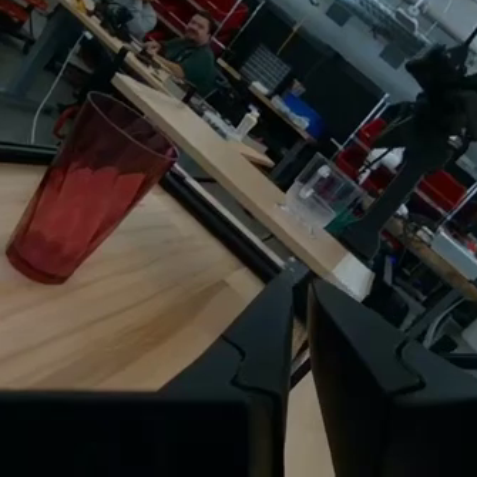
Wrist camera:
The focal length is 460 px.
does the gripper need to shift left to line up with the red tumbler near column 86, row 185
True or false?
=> true
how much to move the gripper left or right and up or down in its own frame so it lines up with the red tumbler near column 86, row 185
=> 152 millimetres to the left, 43 millimetres down
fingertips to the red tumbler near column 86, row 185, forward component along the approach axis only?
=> roughly 267 millimetres
